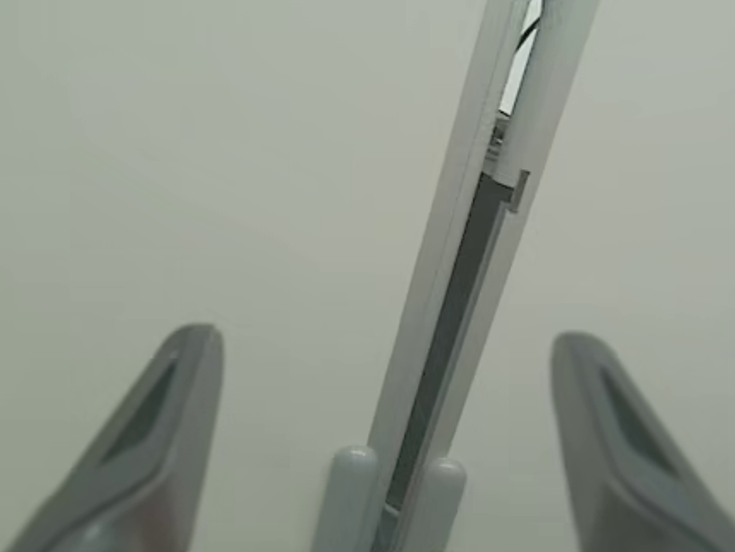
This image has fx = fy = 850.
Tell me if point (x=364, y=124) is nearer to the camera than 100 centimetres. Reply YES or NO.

YES.

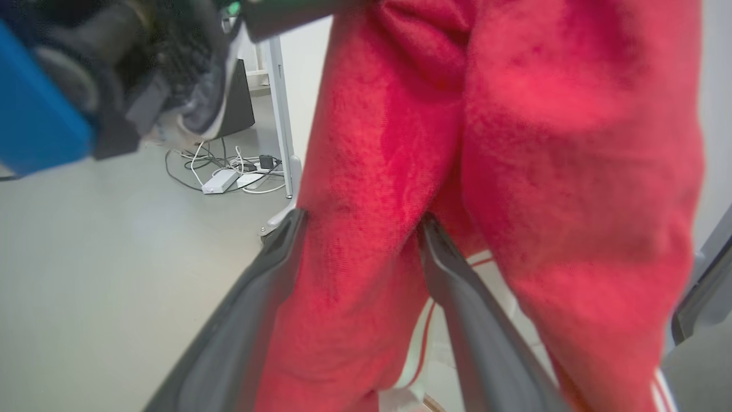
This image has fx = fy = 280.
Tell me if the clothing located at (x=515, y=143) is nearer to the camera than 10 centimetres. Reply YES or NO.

YES.

